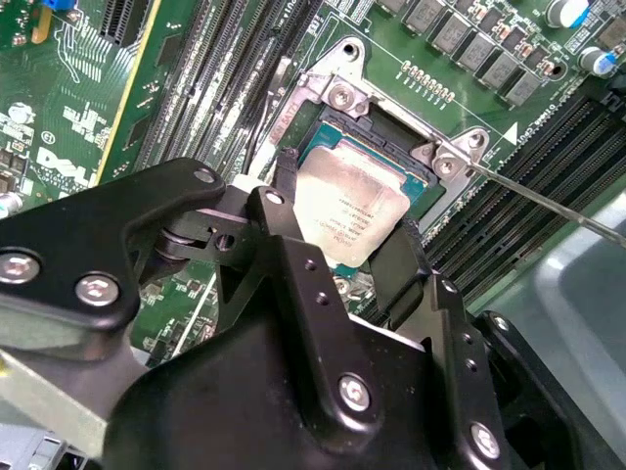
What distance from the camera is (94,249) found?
0.220 ft

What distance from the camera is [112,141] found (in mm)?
115

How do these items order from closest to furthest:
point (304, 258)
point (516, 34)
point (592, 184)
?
point (304, 258) < point (516, 34) < point (592, 184)

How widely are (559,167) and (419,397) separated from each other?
0.112m

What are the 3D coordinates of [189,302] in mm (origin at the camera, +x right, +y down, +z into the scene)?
(-62, 35, 195)

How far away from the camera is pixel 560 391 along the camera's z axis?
96 millimetres

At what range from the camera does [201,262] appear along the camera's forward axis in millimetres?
181

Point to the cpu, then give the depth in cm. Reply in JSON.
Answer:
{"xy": [347, 211], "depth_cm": 14.4}

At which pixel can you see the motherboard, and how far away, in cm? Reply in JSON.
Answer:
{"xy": [89, 109], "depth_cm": 14.3}

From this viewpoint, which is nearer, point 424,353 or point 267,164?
point 424,353

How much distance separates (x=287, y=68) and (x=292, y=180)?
0.127 ft

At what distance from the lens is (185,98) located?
13.6cm

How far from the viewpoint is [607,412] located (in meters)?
0.123

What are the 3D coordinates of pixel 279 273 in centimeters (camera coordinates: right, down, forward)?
(-0.7, 0.9, 8.2)

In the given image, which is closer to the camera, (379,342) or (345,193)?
(379,342)

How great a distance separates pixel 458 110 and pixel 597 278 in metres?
0.085

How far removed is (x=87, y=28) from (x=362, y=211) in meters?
0.113

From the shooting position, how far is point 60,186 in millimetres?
162

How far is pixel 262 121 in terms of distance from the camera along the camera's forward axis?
0.141 m
